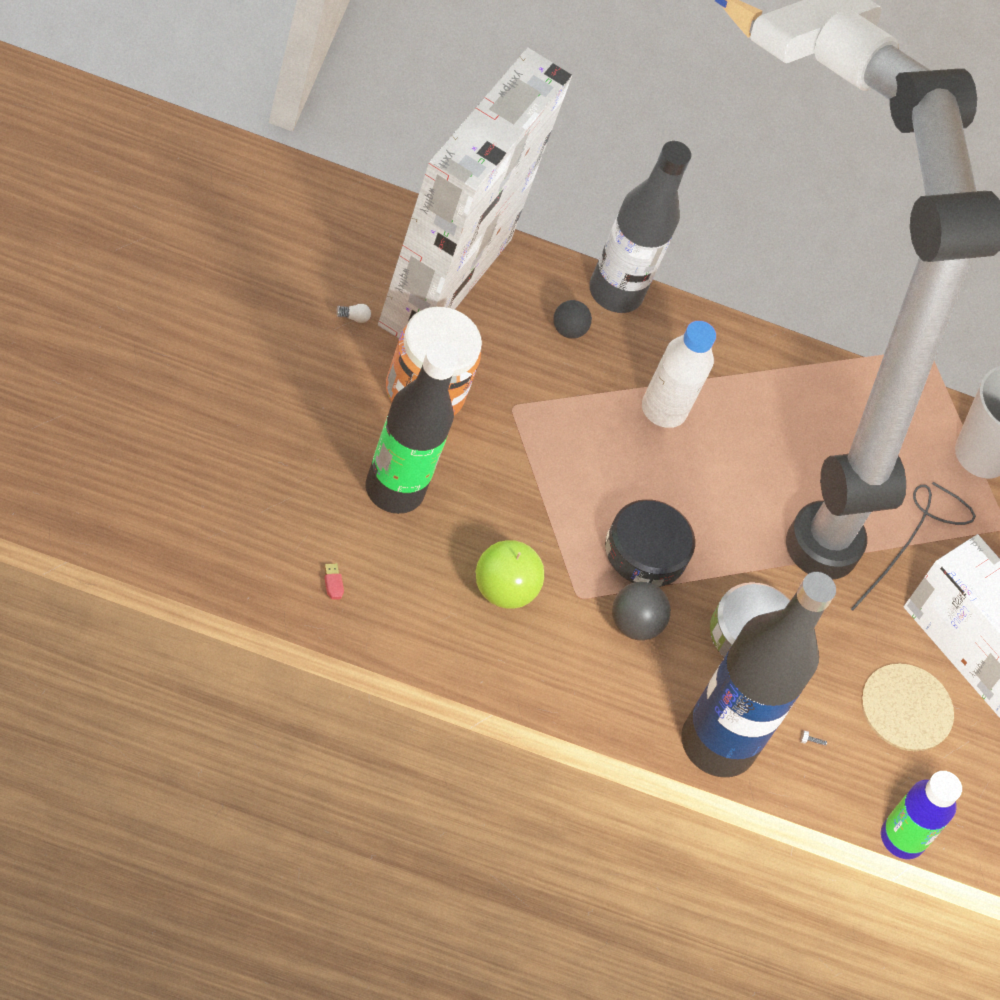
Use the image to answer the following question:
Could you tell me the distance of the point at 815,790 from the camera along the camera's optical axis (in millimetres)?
2545

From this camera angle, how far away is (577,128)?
417.3cm

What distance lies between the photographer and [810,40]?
261.0cm

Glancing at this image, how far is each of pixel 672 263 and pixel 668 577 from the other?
5.029ft

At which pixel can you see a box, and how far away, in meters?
(475,191), 2.490 meters

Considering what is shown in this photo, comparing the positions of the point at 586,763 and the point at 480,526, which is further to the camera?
the point at 480,526

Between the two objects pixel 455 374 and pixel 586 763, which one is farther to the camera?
pixel 455 374

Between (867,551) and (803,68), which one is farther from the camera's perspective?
(803,68)

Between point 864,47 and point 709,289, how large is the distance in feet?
4.879

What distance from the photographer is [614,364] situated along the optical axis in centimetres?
275.7

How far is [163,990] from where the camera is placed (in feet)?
8.986

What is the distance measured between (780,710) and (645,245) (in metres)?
0.537

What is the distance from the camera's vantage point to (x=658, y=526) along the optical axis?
2.620m

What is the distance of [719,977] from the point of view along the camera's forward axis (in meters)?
2.375

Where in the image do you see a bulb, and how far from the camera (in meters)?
[354,312], 2.699 meters

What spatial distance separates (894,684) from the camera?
2622mm

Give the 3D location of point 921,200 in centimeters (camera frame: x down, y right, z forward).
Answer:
(-26.3, 37.1, 234.5)

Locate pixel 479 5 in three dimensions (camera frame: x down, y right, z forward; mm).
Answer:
(-791, -33, 4263)

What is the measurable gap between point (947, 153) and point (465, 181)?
1.458 ft
